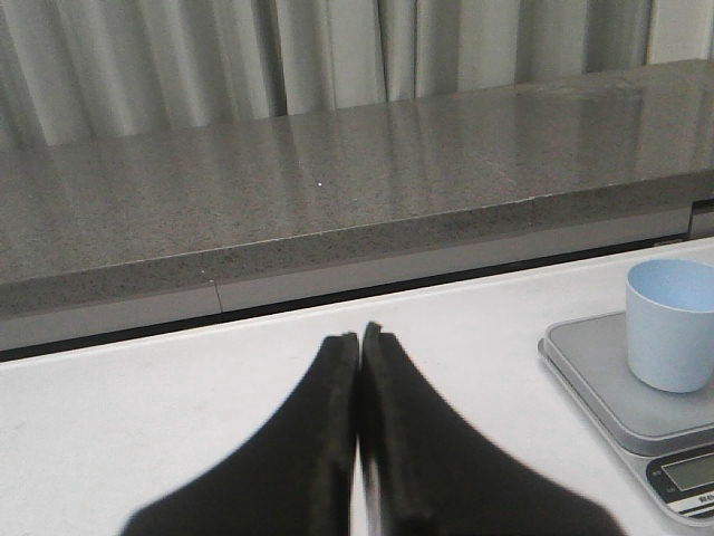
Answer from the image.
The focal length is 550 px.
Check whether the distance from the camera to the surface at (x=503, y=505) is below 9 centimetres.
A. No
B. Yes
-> B
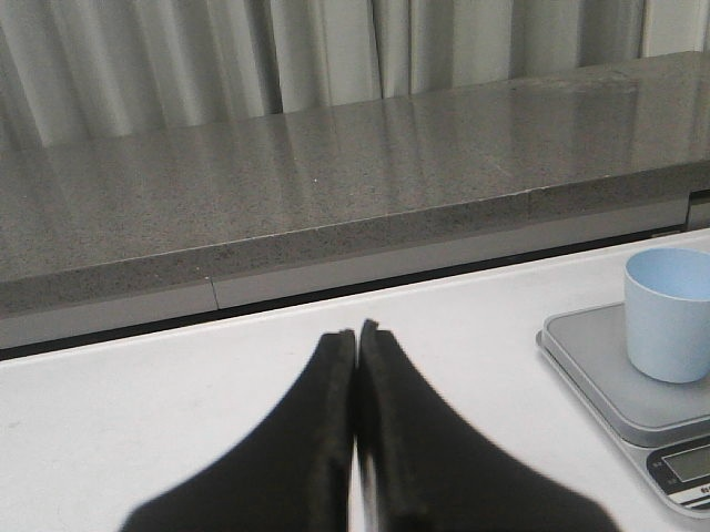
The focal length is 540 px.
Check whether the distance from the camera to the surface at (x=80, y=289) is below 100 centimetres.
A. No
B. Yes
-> B
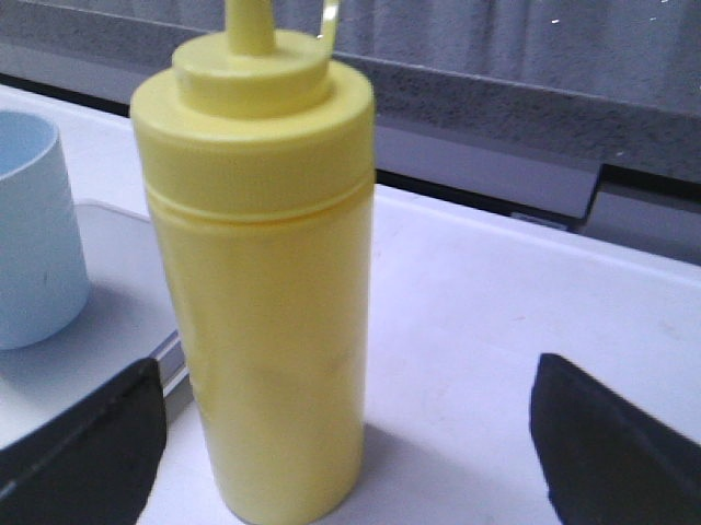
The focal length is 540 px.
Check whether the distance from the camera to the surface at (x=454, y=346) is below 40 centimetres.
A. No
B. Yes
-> B
